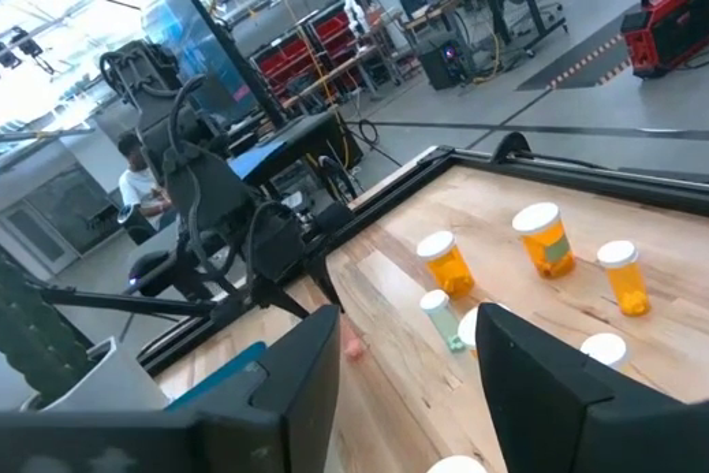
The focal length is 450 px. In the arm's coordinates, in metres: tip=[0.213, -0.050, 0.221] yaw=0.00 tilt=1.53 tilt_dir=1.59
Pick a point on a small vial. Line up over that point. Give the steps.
Small vial: pixel (619, 253)
Going straight down, the gripper lands: below the image
Offset right in the image ≈ 0.120 m
Offset up in the image ≈ 0.222 m
Image right, in the arm's axes = (cos(yaw), sin(yaw)) = (cos(0.00), sin(0.00)) = (1.000, 0.000)
Image up, in the arm's axes = (-sin(yaw), cos(yaw)) = (0.000, 1.000)
Move = offset right × image right + offset up × image up = 0.120 × (1.000, 0.000) + 0.222 × (0.000, 1.000) = (0.120, 0.222) m
Target = tip + move = (0.213, -0.050) + (0.120, 0.222) = (0.333, 0.172) m
Distance to move = √(0.120² + 0.222²) = 0.252 m
Lined up already (within 0.02 m)? 0.252 ≥ 0.02, so no
